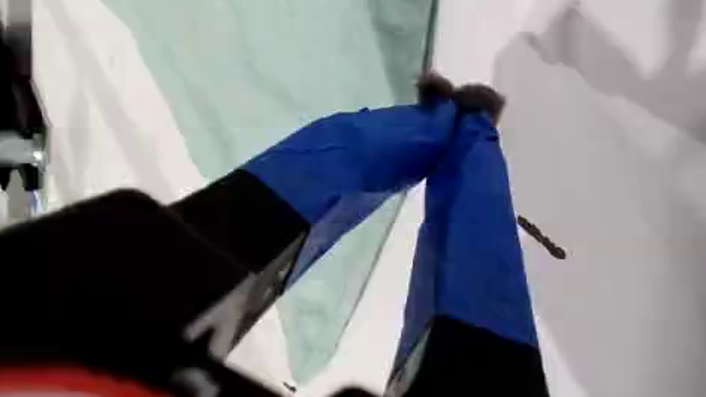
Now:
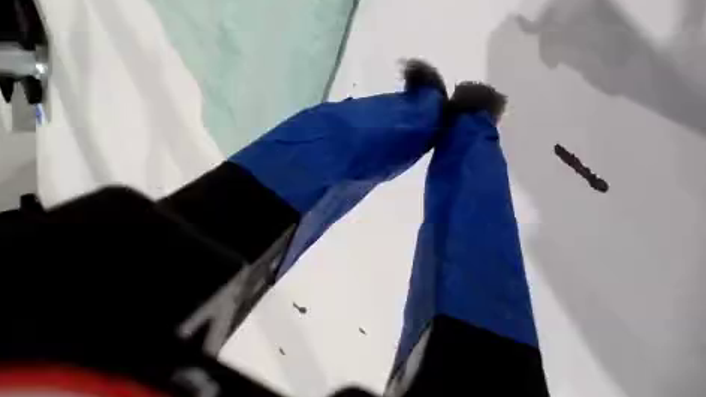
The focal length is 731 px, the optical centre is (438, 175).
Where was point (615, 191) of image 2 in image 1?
[580, 252]
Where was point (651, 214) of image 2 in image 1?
[612, 273]
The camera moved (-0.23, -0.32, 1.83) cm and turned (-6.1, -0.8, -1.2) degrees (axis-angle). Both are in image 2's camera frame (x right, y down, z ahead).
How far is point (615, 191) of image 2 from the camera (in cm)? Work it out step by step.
Same point in image 1: (580, 252)
Lens distortion: small
With the camera's turn undone = (580, 252) rotated by (6.1, 0.8, 1.2) degrees = (589, 177)
Parallax in x = 589 − 615 = -26 px
Pixels from centre = 589 − 438 = 151 px
Depth = (focal length × move right − pixels from centre × move ahead) ÷ parallax = (731 × (-0.23) − 151 × 1.83) ÷ (-26) = (-168.13 − 276.33) ÷ (-26) = -444.46 ÷ (-26) = 17.1 cm
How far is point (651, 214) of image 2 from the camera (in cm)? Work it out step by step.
Same point in image 1: (612, 273)
Lens distortion: small
With the camera's turn undone = (612, 273) rotated by (6.1, 0.8, 1.2) degrees = (620, 198)
Parallax in x = 620 − 651 = -31 px
Pixels from centre = 620 − 438 = 182 px
Depth = (focal length × move right − pixels from centre × move ahead) ÷ parallax = (731 × (-0.23) − 182 × 1.83) ÷ (-31) = (-168.13 − 333.06) ÷ (-31) = -501.19 ÷ (-31) = 16.2 cm
